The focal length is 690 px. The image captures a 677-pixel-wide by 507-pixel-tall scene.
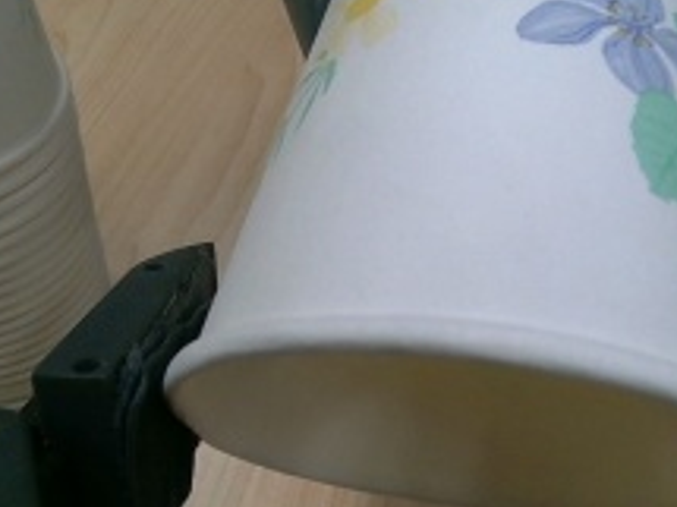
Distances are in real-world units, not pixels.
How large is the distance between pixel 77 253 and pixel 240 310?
160mm

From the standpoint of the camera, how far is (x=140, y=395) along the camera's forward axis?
0.245ft

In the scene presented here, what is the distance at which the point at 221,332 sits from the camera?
0.062m

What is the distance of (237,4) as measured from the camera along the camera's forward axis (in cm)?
40.5

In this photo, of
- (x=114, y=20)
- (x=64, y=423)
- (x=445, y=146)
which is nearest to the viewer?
(x=445, y=146)

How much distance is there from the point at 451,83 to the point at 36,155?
14.6 cm

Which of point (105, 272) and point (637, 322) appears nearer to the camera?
point (637, 322)

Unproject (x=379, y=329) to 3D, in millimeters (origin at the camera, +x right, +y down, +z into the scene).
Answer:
(3, 6, 54)

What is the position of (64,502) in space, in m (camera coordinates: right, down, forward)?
(-0.030, 0.027, 0.075)

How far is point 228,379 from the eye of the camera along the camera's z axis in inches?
2.62

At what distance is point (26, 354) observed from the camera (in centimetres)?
21.4

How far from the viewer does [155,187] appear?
30.4 cm

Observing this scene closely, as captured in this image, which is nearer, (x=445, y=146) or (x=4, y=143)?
(x=445, y=146)

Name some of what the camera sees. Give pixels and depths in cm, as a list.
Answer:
- cup (502,218): 5.1 cm

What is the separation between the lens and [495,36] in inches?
2.19

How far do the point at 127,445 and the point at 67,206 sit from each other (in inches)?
5.31

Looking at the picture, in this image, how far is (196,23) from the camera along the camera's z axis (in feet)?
1.269
